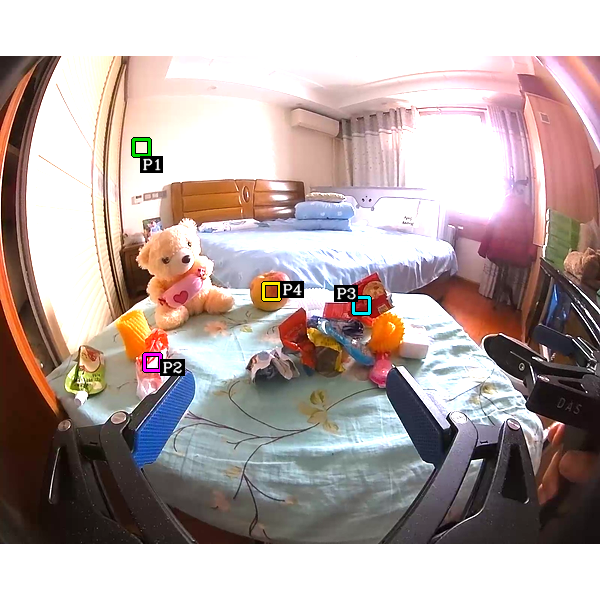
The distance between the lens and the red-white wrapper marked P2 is 0.284 m.
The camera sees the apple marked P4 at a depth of 0.490 m.
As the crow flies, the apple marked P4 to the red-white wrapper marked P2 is 0.282 m.
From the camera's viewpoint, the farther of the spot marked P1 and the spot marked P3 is the spot marked P1.
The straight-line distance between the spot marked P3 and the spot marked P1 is 2.701 m.
